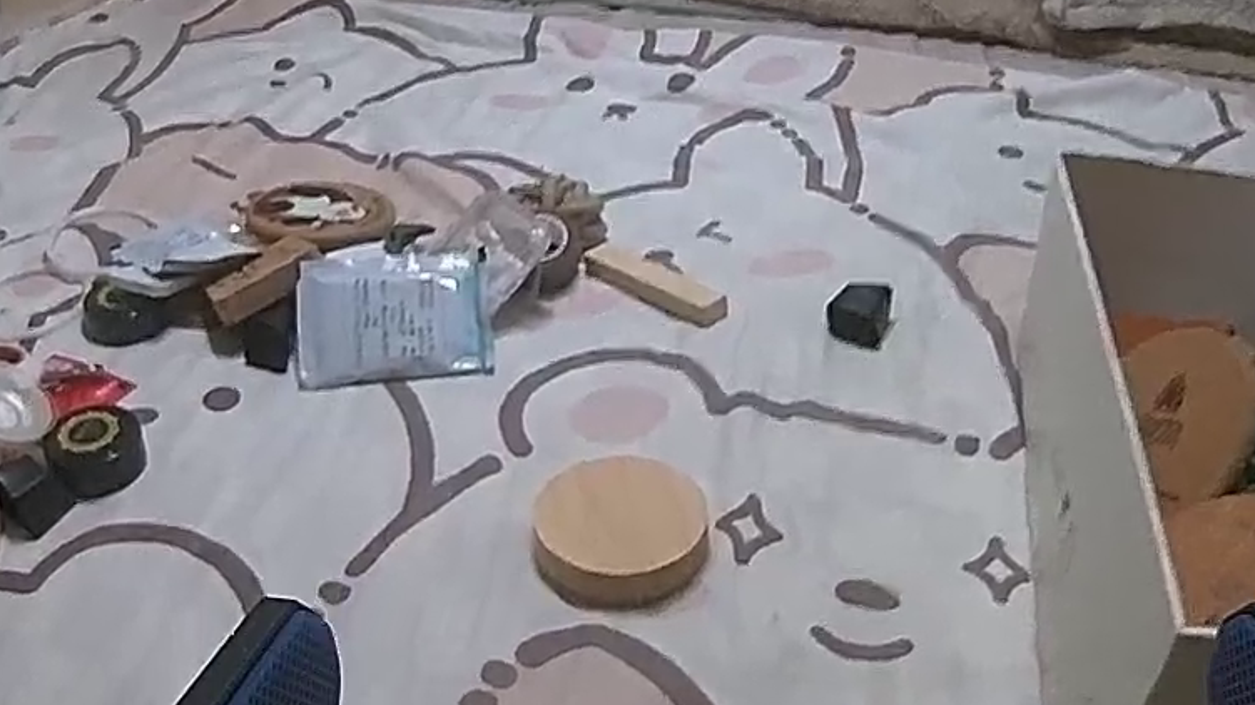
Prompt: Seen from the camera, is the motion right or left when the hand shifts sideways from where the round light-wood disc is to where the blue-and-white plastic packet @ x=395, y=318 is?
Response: left

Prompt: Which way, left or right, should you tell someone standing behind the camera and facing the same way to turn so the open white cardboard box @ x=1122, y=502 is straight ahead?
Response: right

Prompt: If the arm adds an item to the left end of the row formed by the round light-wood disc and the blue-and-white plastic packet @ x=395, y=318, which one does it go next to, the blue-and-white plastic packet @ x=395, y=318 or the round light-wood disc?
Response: the blue-and-white plastic packet

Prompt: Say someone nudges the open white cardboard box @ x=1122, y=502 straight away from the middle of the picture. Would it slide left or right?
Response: right

